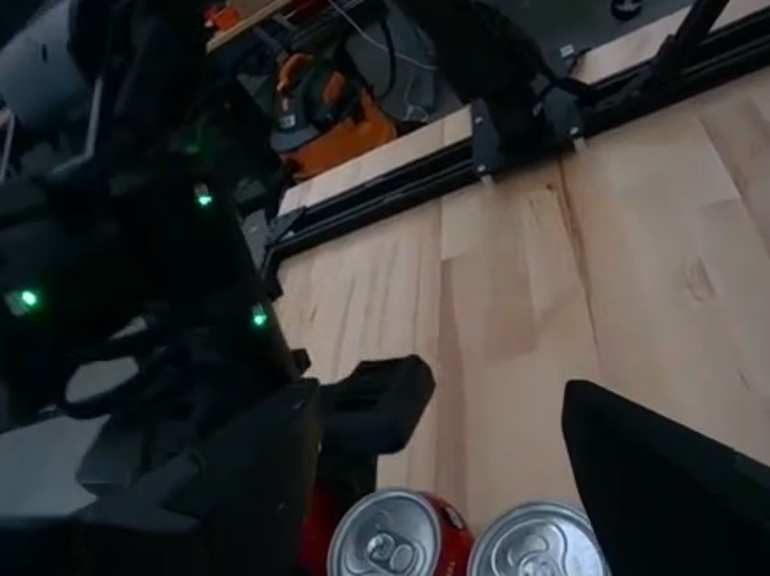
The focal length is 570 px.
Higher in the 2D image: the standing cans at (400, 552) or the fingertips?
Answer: The fingertips are higher in the 2D image.
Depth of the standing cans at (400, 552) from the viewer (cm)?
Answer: From where the picture was taken, the standing cans at (400, 552) are about 23.2 cm away.
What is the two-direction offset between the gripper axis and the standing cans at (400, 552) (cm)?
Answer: The in-plane displacement from the gripper axis to the standing cans at (400, 552) amounts to 0.8 cm to the left and 11.7 cm down.
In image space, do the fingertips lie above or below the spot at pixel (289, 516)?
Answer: In the image, the fingertips are above the spot at pixel (289, 516).
